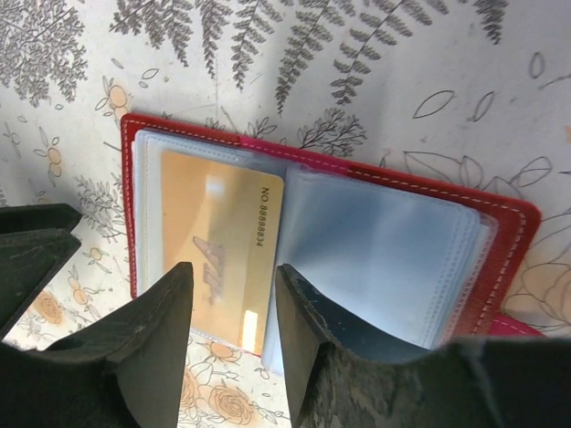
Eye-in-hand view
Of the red card holder seen at (515, 214) and the gold credit card seen at (222, 198), the fingertips are closer to the gold credit card.
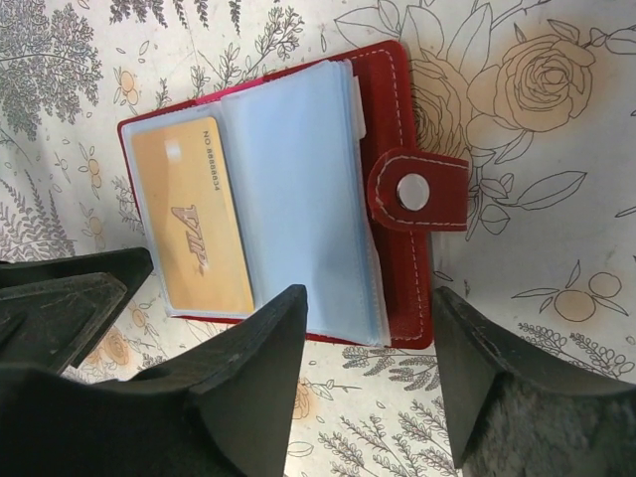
Of the gold credit card seen at (186, 194) and the red card holder seen at (394, 159), the fingertips are closer to the red card holder.
